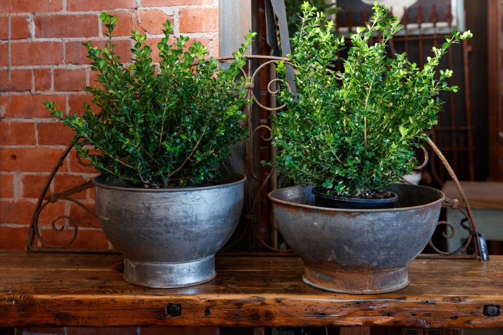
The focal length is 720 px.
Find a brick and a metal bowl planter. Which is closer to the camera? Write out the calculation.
Brick: pixel (82, 51), depth ≈ 220.5 cm
Metal bowl planter: pixel (357, 237), depth ≈ 168.9 cm
Comparison: 168.9 < 220.5
Answer: metal bowl planter
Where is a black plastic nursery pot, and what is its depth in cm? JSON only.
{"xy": [352, 201], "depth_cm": 174.8}
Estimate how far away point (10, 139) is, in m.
2.27
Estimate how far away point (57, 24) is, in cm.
221.1
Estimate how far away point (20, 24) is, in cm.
223.1
